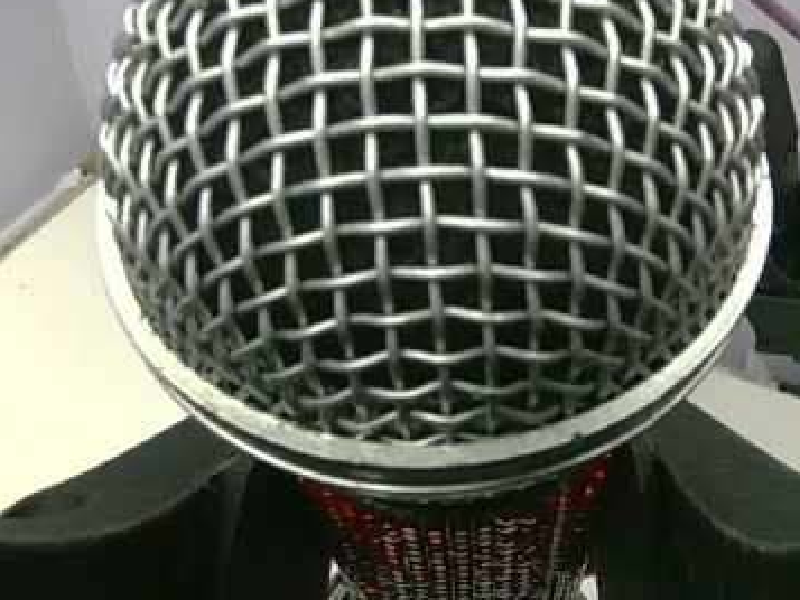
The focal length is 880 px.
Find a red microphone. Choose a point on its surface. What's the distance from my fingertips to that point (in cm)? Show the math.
Where the fingertips would meet: at (467, 345), depth: about 14.9 cm
Red microphone: at (433, 225), depth: about 6.2 cm
Ahead = object depth - fingertip depth = 6.2 - 14.9 = -8.7 cm
Right of the fingertips: about 0.1 cm
Down from the fingertips: about -1.9 cm
Distance = sqrt(ahead^2 + right^2 + down^2) = sqrt((-8.7)^2 + 0.1^2 + (-1.9)^2) = 8.9 cm
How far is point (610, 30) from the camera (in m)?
0.065
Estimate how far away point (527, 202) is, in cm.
6.2
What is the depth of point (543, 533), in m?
0.100
